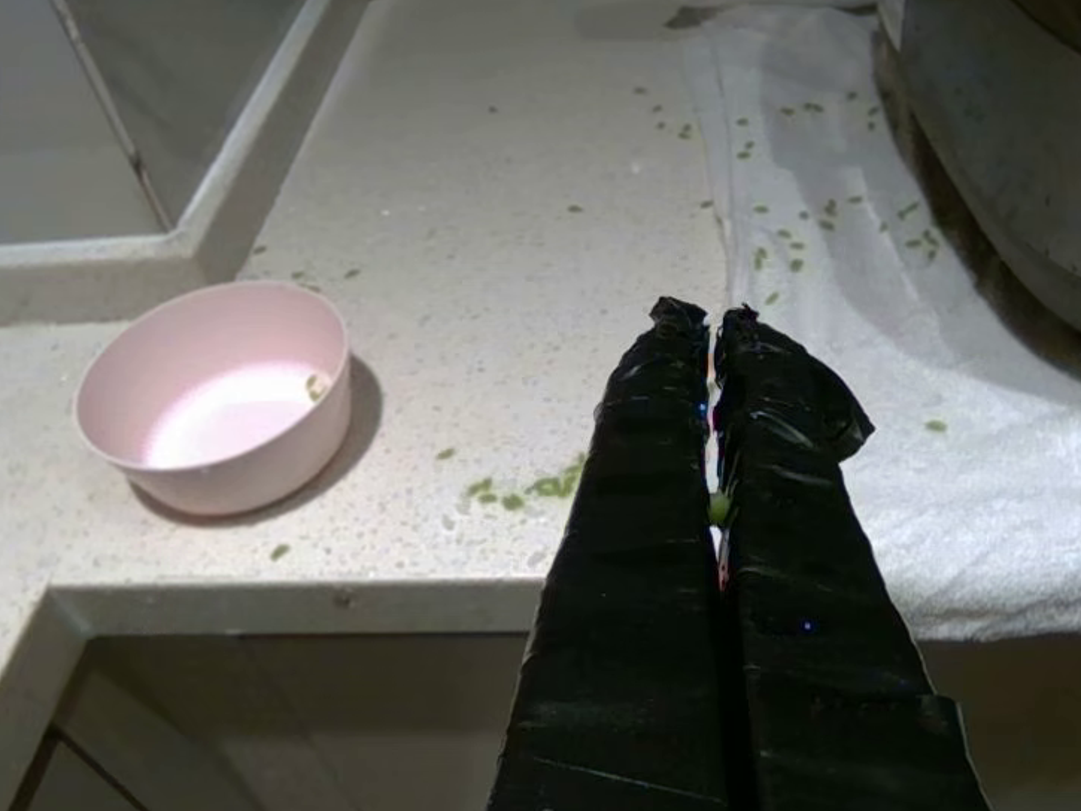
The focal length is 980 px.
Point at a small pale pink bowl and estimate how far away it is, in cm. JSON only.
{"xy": [218, 385], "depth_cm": 48.7}
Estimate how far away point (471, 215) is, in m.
0.577
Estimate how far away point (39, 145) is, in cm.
47.3
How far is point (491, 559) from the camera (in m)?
0.401
